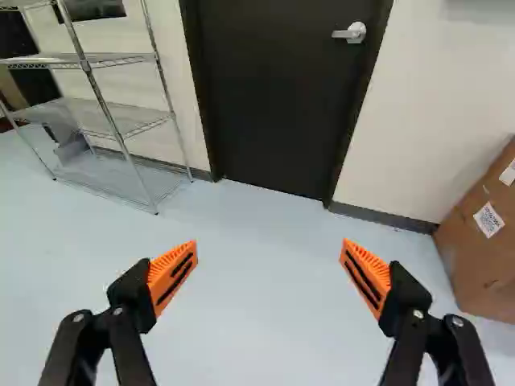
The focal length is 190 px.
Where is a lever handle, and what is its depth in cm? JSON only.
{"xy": [353, 33], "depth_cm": 80.2}
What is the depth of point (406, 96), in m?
0.849
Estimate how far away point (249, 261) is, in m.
1.066
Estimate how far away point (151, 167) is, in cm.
175.8
